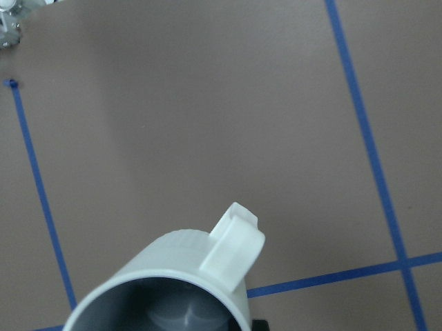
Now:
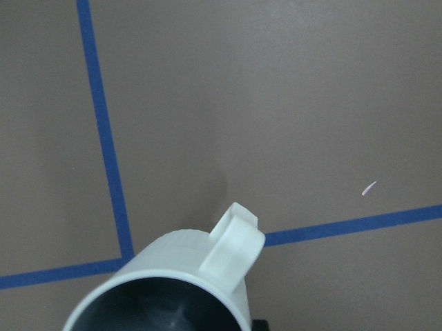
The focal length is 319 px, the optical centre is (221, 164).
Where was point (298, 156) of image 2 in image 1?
hidden
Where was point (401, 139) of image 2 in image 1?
hidden
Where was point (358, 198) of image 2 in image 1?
hidden
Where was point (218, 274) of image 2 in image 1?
moved
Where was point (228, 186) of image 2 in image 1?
hidden
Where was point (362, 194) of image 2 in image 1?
hidden
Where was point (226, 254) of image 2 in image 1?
moved
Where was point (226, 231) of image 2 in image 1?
moved
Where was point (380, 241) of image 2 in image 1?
hidden
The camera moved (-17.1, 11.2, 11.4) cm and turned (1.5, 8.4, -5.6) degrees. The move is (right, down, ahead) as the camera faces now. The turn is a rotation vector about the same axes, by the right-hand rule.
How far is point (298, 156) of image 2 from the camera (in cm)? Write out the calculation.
Match in image 1: hidden, so can't triangulate
Depth ≈ 24.1 cm
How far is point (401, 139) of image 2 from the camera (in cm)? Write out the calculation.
Match in image 1: hidden, so can't triangulate
Depth ≈ 24.0 cm
